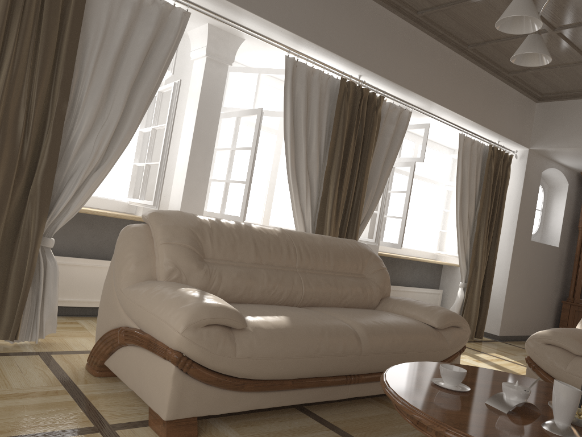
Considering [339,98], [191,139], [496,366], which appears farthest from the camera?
[496,366]

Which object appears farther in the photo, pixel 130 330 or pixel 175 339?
pixel 130 330

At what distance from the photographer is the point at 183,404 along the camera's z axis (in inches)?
79.6

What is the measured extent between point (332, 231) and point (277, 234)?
3.51ft

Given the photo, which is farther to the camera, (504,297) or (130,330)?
(504,297)

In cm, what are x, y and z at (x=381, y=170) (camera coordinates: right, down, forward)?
(83, -43, 461)

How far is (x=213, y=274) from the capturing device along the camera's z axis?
2.63m

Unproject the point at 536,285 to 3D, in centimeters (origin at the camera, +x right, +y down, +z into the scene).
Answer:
(314, 85, 643)

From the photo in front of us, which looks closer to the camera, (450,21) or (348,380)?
(348,380)

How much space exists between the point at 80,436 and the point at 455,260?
5469 mm

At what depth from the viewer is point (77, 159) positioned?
3.02 m

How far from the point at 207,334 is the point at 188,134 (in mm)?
2206

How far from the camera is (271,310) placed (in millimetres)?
2554

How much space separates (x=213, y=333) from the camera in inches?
80.4

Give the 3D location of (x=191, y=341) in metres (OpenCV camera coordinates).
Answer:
(-0.39, 0.48, 1.97)

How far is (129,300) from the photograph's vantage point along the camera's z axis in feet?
7.74

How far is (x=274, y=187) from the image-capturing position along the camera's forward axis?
194 inches

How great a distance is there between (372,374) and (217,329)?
105 cm

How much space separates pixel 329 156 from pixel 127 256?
6.79ft

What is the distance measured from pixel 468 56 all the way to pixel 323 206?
7.36ft

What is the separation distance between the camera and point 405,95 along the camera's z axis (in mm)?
4707

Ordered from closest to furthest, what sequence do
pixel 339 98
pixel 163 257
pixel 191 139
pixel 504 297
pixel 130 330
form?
pixel 130 330 → pixel 163 257 → pixel 191 139 → pixel 339 98 → pixel 504 297

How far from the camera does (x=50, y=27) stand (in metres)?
2.75
